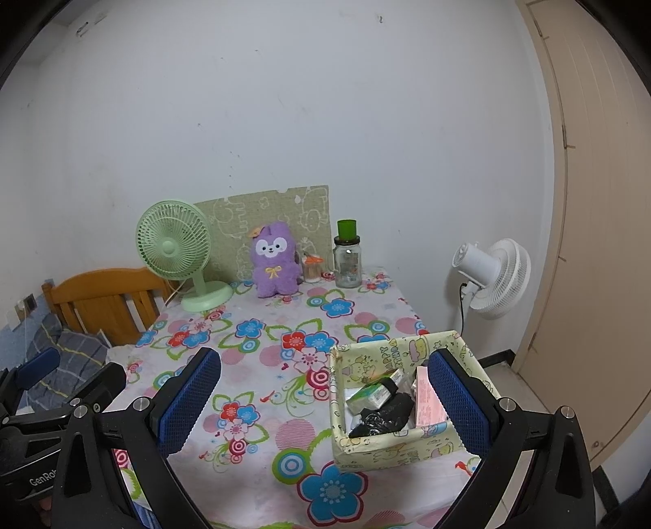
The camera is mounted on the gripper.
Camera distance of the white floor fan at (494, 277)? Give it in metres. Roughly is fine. 0.67 m
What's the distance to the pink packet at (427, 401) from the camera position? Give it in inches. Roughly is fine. 10 in
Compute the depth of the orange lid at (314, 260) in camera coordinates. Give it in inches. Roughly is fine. 28 in
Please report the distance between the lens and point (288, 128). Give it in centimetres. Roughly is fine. 64 cm
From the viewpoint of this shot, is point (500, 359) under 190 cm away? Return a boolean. true
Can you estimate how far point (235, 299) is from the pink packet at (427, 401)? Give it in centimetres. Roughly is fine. 58 cm
